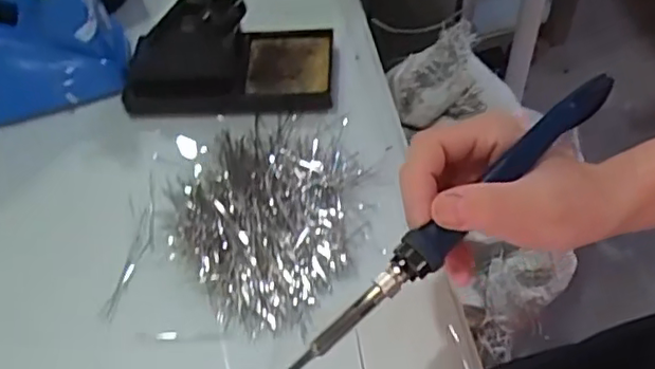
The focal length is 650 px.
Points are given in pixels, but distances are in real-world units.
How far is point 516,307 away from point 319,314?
1.628 ft

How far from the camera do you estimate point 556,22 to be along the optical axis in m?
1.59

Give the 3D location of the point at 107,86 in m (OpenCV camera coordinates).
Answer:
(-0.174, -0.078, 0.524)

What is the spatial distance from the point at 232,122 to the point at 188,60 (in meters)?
0.06

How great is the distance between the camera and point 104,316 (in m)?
0.41

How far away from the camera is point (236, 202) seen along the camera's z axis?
0.44m

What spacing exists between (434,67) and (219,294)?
71.3 centimetres

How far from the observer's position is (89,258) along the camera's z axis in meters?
0.43

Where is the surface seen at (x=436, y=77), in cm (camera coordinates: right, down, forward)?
(17.2, -16.8, 103.2)

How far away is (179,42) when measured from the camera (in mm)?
475

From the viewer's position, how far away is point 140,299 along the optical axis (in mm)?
412

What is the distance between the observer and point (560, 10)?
1604 mm

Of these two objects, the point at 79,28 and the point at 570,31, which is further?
the point at 570,31

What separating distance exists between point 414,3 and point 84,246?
1.19 m

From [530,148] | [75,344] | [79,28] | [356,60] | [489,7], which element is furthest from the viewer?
[489,7]

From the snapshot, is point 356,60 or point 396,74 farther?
point 396,74

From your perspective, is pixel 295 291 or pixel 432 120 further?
pixel 432 120

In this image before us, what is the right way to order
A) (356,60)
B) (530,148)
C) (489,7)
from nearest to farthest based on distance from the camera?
1. (530,148)
2. (356,60)
3. (489,7)

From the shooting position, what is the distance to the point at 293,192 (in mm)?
449

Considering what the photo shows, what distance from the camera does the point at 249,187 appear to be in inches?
17.48

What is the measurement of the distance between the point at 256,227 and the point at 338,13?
241 millimetres

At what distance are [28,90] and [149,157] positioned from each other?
0.363 feet

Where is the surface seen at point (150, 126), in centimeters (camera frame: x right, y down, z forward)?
(-13.7, -4.5, 51.3)
